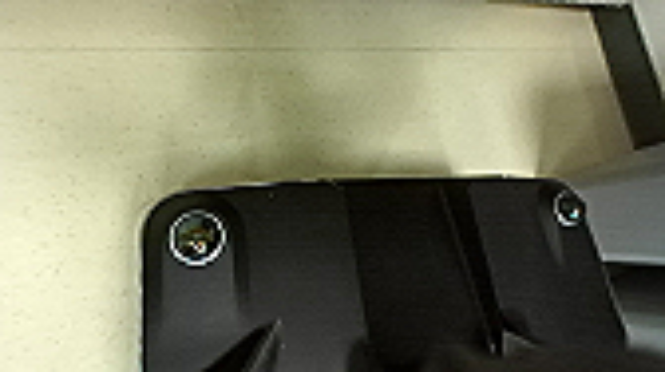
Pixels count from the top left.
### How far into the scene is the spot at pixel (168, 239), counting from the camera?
0.356 meters

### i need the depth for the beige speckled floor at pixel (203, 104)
0.698 meters

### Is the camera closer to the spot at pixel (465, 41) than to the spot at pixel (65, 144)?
no

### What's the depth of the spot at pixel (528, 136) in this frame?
1.001 meters

